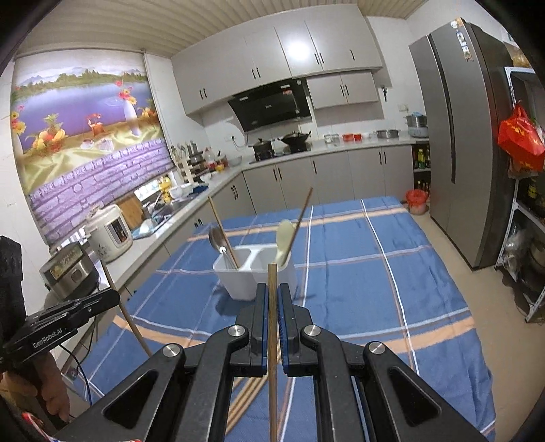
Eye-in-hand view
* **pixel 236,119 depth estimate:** 2.51 meters.
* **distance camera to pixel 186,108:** 2.17 meters.
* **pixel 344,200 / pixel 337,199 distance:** 0.09 meters.
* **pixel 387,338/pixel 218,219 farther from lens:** Pixel 218,219.
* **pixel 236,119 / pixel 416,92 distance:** 2.54 meters.
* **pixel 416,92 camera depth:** 1.76 meters.
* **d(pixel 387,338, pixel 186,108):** 2.88 meters.
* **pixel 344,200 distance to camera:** 2.27 meters.
